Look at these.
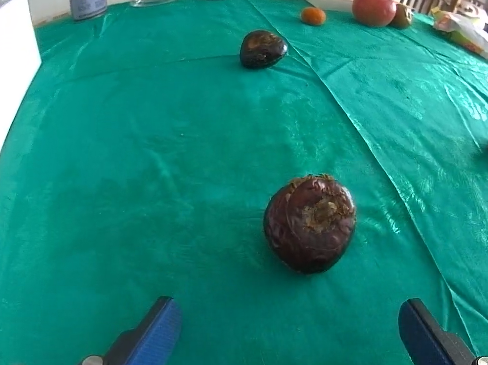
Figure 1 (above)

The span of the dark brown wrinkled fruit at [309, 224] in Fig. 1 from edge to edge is 4.3 cm.
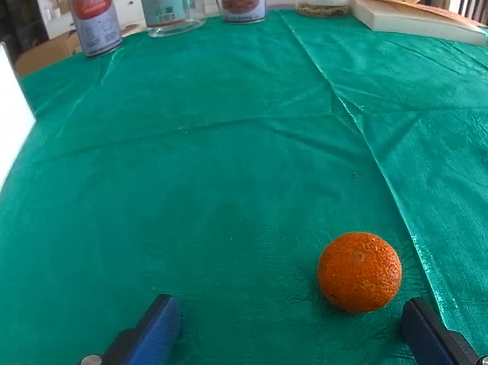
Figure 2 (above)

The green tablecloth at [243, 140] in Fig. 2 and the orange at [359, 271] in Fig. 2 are 11.5 cm apart.
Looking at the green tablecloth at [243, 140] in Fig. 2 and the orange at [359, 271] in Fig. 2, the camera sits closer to the orange.
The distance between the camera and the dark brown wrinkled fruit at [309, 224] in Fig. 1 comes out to 12.7 cm.
